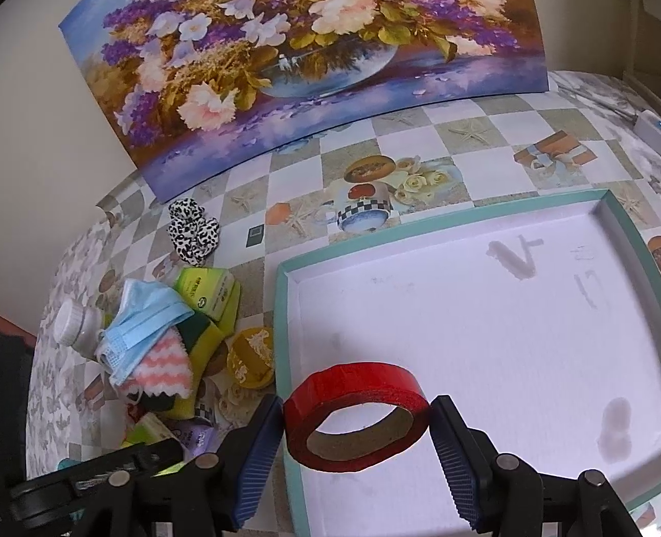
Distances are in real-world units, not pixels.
(1) Measure the spot at pixel 402,77 to the spot at pixel 175,271, straight line. Roughly is fine.
Solution: 0.36 meters
(2) In this picture, how far from the camera is the spot at pixel 337,259? Roughly is fine.
Solution: 0.25 meters
(3) What distance separates the red tape roll at 348,381 from the camera? Roughly is fine.
Solution: 0.10 meters
(4) How far off is the spot at pixel 319,405 from whoever took this picture? Roughly is fine.
Solution: 0.10 meters
(5) Between the spot at pixel 309,320 and the white tray at 501,341, what's the distance? Roughly is fine.
Solution: 0.15 meters
(6) Can you tell if the white tray at 501,341 is closer to the camera than the flower painting at 297,49? Write 1 for yes and 0 for no.
Solution: 1
(7) Tell me the distance from the viewpoint to the spot at pixel 575,356. Roughly is fine.
Solution: 0.16 meters
(8) From the camera, how far is the spot at pixel 107,357? Roughly is fine.
Solution: 0.20 meters
